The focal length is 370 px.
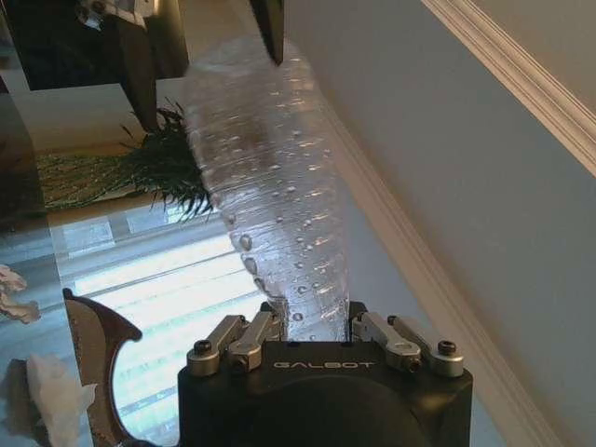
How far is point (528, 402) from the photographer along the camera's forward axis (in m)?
1.66

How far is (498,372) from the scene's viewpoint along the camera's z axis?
5.643 feet
